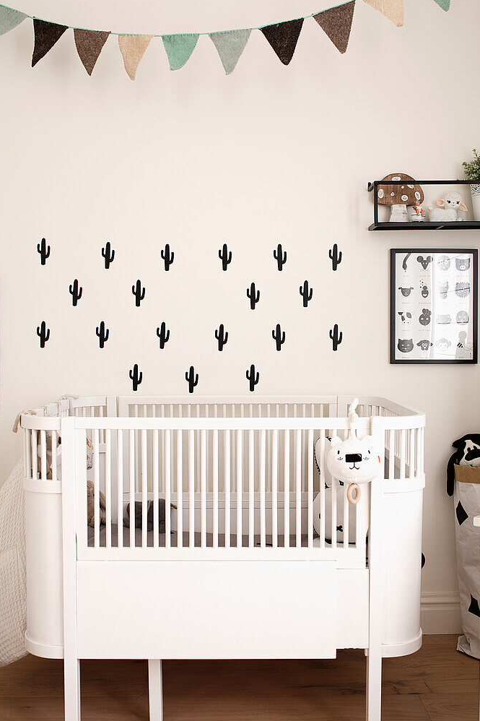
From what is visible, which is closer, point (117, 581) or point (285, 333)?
point (117, 581)

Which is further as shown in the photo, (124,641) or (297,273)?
(297,273)

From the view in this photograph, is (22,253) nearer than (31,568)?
No

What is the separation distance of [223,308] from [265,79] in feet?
2.92

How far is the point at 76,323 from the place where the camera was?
2.53 meters

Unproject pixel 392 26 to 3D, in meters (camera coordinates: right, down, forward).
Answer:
(0.58, -1.28, 2.49)

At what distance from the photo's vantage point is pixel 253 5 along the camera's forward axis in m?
2.48

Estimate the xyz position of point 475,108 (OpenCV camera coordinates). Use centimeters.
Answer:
(90, -97, 250)

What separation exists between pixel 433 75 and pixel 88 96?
1325 millimetres

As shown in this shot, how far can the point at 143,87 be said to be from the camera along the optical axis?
2.49 m

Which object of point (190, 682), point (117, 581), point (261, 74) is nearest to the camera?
point (117, 581)

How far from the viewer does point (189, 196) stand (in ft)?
8.23

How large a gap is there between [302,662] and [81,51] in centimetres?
229

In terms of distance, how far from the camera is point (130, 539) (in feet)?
5.73

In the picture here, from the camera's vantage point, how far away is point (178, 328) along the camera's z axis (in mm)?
2535

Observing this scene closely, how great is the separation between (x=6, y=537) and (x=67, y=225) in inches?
46.3

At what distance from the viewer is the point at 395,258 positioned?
2504 mm

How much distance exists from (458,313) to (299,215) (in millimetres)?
723

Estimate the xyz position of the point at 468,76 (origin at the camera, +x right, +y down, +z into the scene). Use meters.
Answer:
(0.88, -1.09, 2.49)

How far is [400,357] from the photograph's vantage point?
252cm

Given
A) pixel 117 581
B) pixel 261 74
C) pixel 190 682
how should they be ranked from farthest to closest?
pixel 261 74 → pixel 190 682 → pixel 117 581

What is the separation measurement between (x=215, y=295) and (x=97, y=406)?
62cm

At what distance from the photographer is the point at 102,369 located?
2.53 meters
